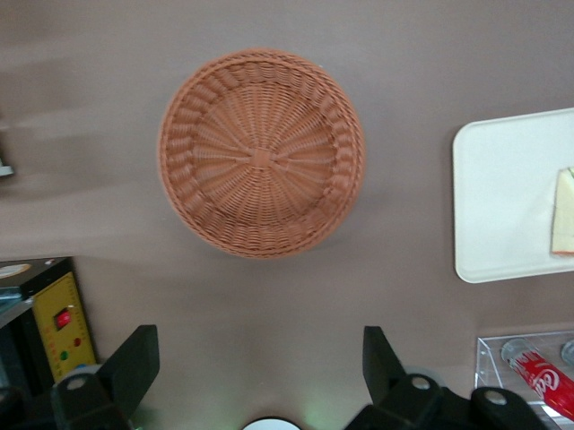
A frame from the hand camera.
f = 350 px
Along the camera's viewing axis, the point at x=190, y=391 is 26.0 in out.
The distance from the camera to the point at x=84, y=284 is 23.8 in.
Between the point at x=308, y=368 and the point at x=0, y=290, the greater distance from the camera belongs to the point at x=308, y=368.
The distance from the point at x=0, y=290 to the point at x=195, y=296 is 10.6 in.
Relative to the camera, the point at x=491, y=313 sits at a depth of 24.1 in.
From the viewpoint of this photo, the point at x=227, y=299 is 24.0 in away.
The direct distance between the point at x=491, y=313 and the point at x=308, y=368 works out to 13.5 in.
